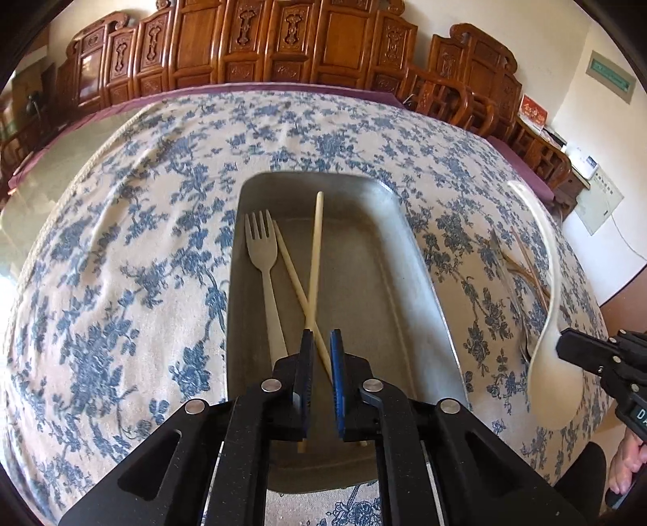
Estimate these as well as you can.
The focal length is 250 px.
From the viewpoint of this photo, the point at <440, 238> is 0.25 m away.
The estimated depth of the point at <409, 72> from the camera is 0.84 m.
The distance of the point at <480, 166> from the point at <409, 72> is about 0.86 m.
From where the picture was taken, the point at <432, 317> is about 0.14 m away.
